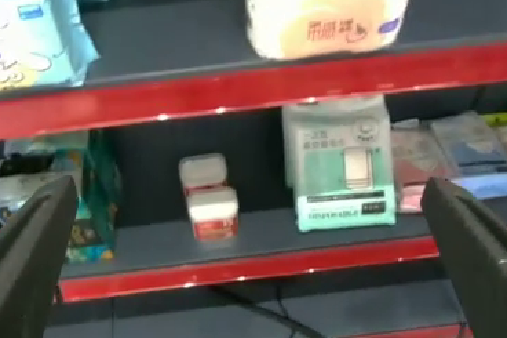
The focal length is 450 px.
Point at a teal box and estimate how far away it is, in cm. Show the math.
Location: (336, 142)
Edges: (336, 115), (346, 226)
Apparent size = √((346 − 336)² + (226 − 115)²) = 111 px
Actual size ≈ 19.8 cm
Depth = focal length × actual size ÷ apparent size = 450 × 19.8 ÷ 111 = 80.3 cm
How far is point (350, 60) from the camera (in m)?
0.47
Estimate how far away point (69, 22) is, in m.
0.44
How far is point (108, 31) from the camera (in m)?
0.51
